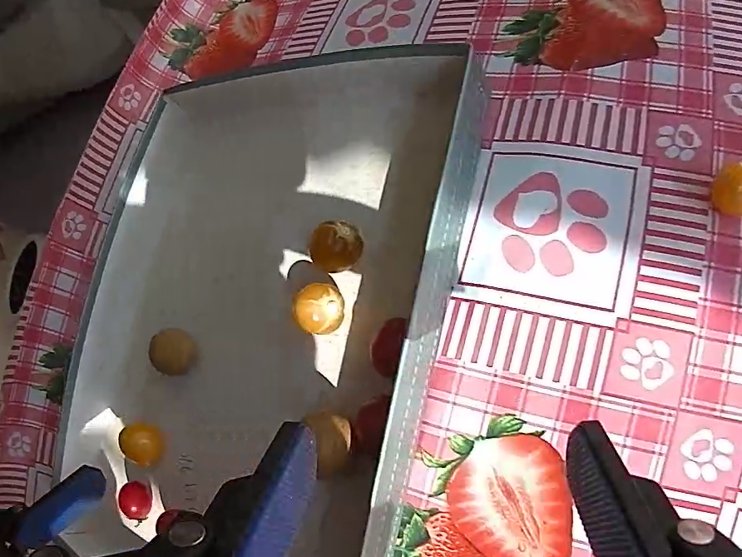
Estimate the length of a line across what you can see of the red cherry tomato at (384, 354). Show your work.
Real span ≈ 2.3 cm
Endpoints: (379, 375), (393, 318)
Apparent span = √((393 - 379)² + (375 - 318)²) = 59 px
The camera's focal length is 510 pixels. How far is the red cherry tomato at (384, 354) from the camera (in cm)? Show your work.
Distance = focal length × real span / apparent span = 510 × 2.3 / 59 = 19.9 cm
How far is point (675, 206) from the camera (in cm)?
18.6
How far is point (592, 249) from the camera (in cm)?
19.4
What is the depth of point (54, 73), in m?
1.175
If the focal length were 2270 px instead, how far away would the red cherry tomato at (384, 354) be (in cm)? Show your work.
Distance = focal length × real span / apparent span = 2270 × 2.3 / 59 = 88.5 cm
